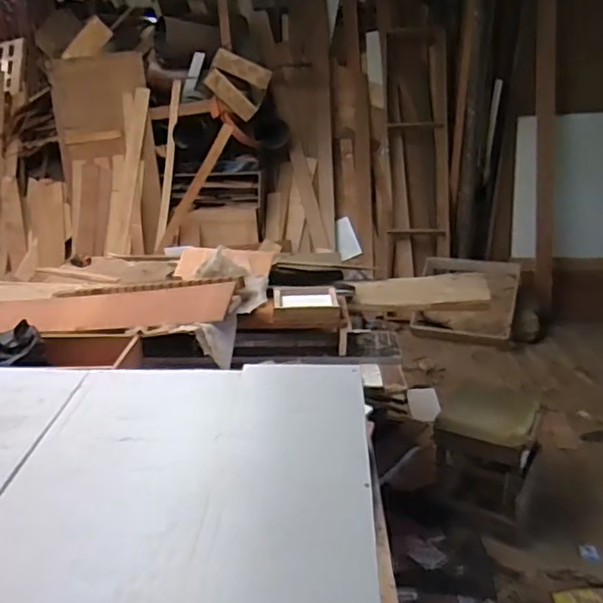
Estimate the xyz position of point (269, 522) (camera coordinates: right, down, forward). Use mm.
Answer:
(-27, 184, 499)

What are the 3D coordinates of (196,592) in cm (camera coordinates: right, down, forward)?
(-7.8, 21.5, 44.1)

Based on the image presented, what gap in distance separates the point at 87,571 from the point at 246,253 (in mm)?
1488

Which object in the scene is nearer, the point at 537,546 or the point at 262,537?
the point at 262,537

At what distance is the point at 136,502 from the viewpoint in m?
0.53

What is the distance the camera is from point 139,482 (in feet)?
1.83

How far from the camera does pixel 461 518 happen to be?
2079 mm

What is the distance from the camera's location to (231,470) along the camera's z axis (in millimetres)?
566

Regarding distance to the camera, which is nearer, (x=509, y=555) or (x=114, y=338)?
(x=114, y=338)

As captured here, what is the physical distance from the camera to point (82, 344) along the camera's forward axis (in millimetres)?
1628

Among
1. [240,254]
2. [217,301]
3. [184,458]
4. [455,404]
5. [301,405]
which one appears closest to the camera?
[184,458]

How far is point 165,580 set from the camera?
17.89 inches

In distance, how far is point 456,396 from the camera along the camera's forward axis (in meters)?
2.08

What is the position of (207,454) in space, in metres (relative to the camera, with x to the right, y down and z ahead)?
(-0.093, 0.151, 0.591)

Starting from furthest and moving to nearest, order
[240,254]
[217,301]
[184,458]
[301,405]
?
[240,254], [217,301], [301,405], [184,458]

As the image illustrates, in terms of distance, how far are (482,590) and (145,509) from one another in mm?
1696

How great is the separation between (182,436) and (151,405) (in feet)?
0.26

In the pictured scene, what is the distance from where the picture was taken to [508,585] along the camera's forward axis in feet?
6.29

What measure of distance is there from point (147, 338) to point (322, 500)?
1208 mm

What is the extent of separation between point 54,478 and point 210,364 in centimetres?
99.2

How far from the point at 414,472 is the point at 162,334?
1.08m

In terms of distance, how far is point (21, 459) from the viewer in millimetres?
593

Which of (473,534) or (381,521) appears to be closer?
(381,521)
